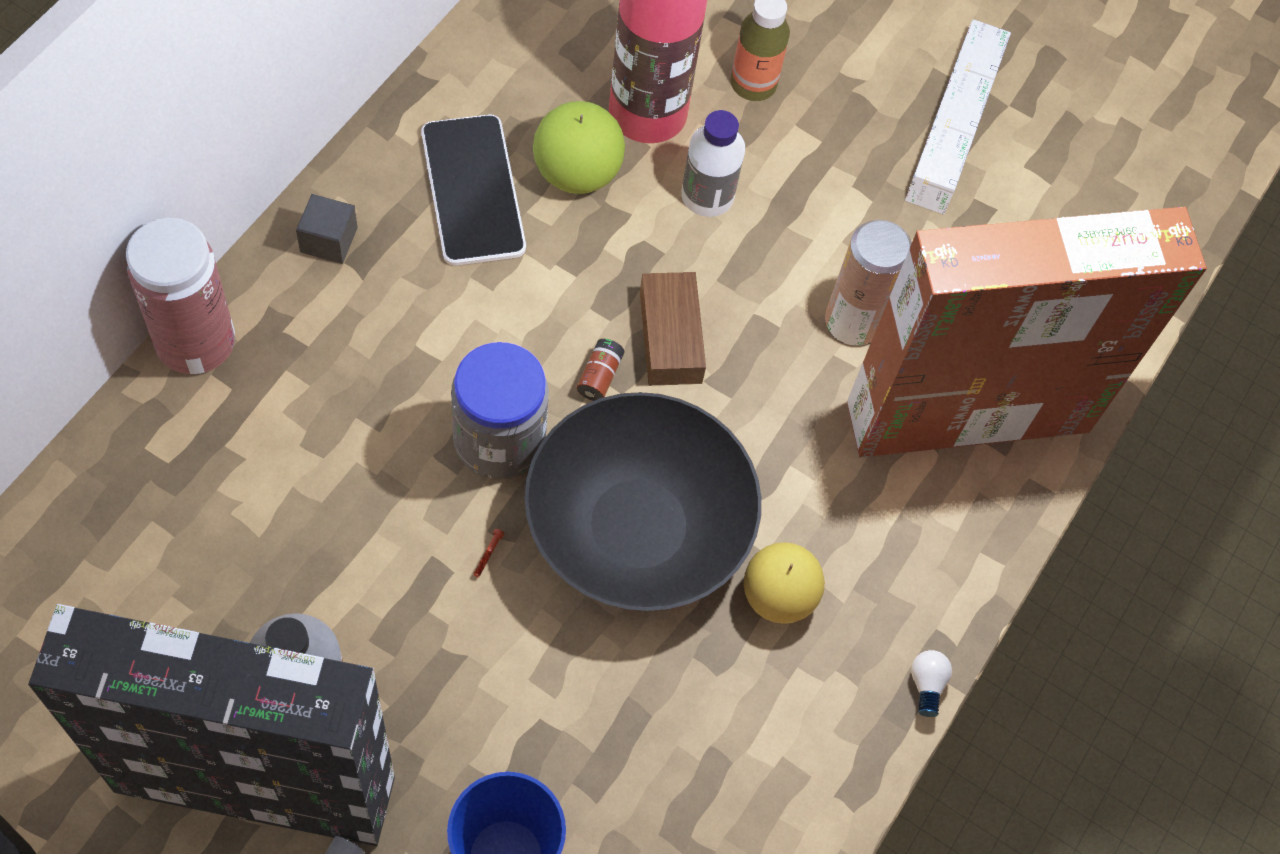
Q1. The jar at pixel 180,295 is it farther from camera than the phone at pixel 473,190? True or false?
A1. false

Q2. Which is nearer in depth, point 492,546 or the box at pixel 220,723?
A2. Checking point 492,546 against the box at pixel 220,723, the one with less depth is the box at pixel 220,723.

Q3. How far back from the lens is point 1091,500?
A3. Point 1091,500 sits 8 feet from the camera.

Q4. checking depth order, the block at pixel 327,228 or point 1019,262 nearer the camera?
A4. Between the block at pixel 327,228 and point 1019,262, the lens is nearest to point 1019,262.

